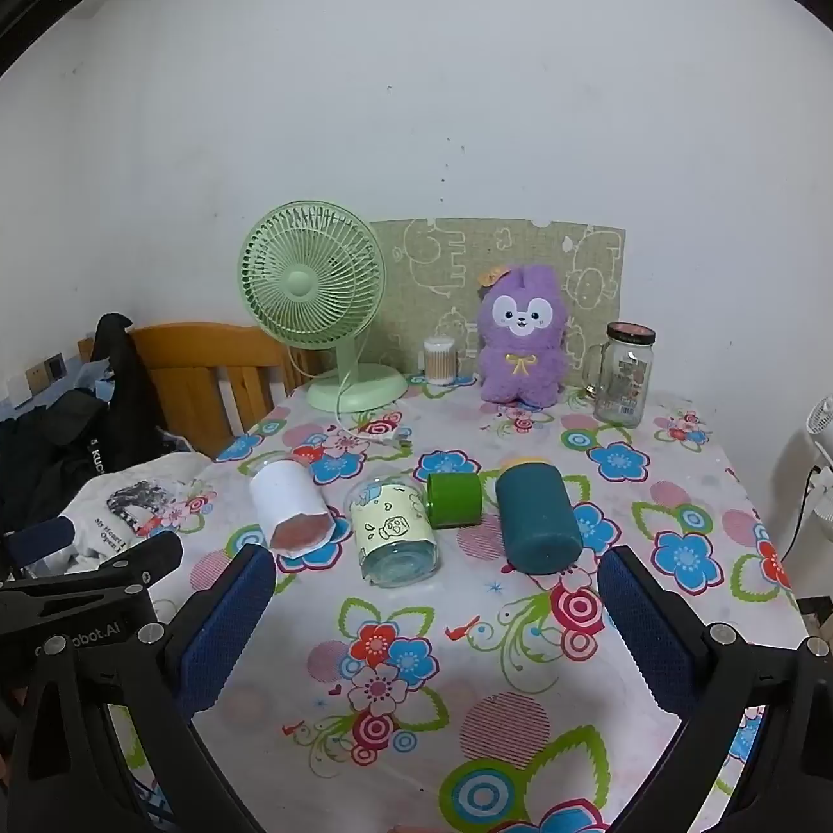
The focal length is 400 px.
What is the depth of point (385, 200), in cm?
58.8
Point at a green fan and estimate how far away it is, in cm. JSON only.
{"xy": [311, 267], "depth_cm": 46.0}
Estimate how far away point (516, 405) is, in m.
0.603
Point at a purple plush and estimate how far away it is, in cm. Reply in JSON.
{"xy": [521, 316], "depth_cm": 56.1}
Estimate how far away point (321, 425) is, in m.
0.575
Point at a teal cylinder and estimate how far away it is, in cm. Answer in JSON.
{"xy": [543, 542], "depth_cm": 29.7}
